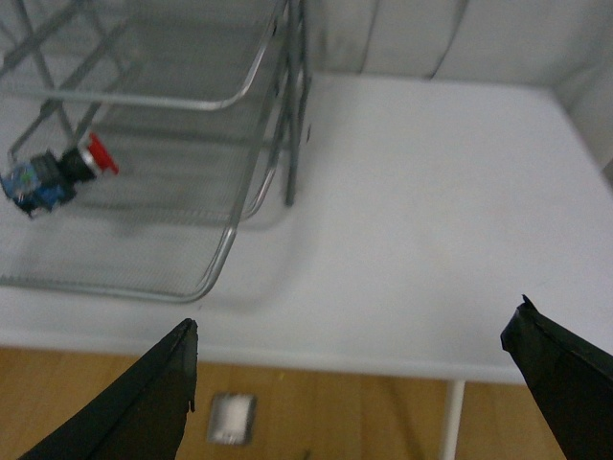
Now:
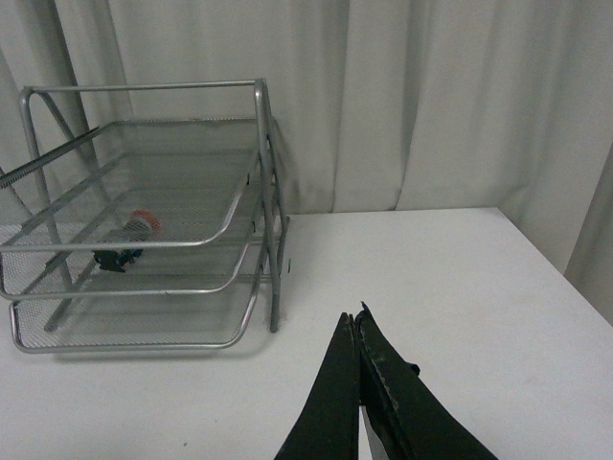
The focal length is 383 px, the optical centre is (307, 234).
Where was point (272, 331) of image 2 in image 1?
[287, 204]
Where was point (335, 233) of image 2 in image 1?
[363, 100]
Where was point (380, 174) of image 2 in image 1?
[426, 32]
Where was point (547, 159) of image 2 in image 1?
out of view
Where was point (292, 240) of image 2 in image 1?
[314, 103]
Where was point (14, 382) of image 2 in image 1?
[27, 232]
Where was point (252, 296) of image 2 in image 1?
[270, 168]
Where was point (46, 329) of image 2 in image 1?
hidden
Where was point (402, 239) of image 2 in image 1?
[437, 114]
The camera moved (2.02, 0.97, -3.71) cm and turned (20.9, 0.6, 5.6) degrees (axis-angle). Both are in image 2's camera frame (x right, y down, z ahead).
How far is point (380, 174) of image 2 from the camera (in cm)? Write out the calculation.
Same point in image 1: (426, 32)
Lens distortion: small
Without the rotation = (426, 32) rotated by (-20.9, -0.6, -5.6) degrees = (397, 179)
Shift in x = 397 - 380 = 17 px
Pixels from centre = 397 - 307 = 90 px
Depth = (focal length * move right - pixels from centre * move ahead) / shift = (383 * 2.02 - 90 * (-3.71)) / 17 = (773.66 - (-333.9)) / 17 = 1107.56 / 17 = 65.2 cm
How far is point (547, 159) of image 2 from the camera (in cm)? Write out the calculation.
Same point in image 1: out of view, so can't triangulate
Depth by eye: about 62.8 cm
